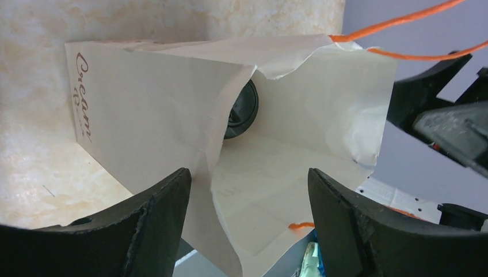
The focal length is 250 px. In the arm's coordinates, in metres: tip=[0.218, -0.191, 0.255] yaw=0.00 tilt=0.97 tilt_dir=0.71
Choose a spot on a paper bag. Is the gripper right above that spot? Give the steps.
Paper bag: at (155, 90)
Where the gripper would land: (102, 115)
Gap right in the image ≈ -0.023 m (as if seen from straight overhead; perspective puts the point's pixel right of the landing spot)
Gap up in the image ≈ 0.045 m
Image right, in the arm's axes = (cos(yaw), sin(yaw)) = (cos(0.00), sin(0.00)) = (1.000, 0.000)
Image up, in the arm's axes = (-sin(yaw), cos(yaw)) = (0.000, 1.000)
Move = gap right × image right + gap up × image up = -0.023 × (1.000, 0.000) + 0.045 × (0.000, 1.000) = (-0.023, 0.045) m
Goal = tip + move = (0.218, -0.191) + (-0.023, 0.045) = (0.195, -0.146) m
Distance to move = √((-0.023)² + 0.045²) = 0.051 m
Lined up (within 0.02 m)? 0.051 ≥ 0.02, so no
